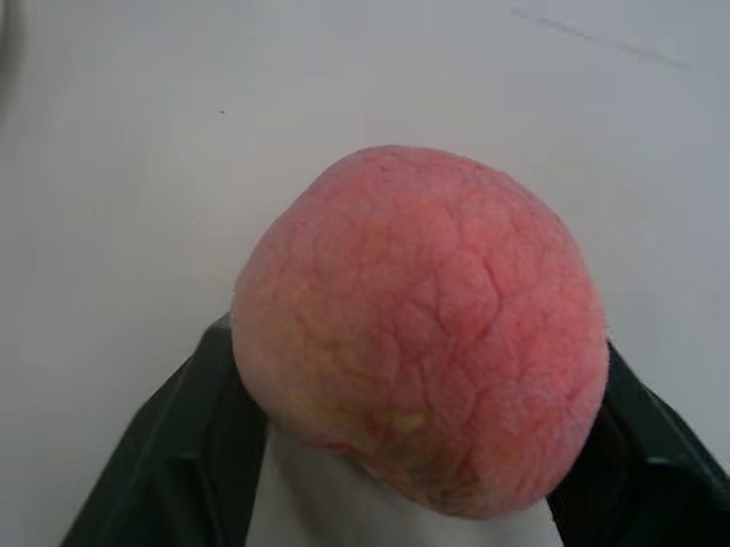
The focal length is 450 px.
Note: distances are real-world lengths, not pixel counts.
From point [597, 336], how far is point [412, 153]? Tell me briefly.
38 mm or so.

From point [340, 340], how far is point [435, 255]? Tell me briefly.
16 mm or so.

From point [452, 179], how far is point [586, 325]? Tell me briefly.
27 mm or so.

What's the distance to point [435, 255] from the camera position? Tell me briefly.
Somewhere near 57 mm.

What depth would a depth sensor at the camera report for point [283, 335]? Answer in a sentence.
That's 58 mm.

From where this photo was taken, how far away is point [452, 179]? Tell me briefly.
64 mm from the camera.

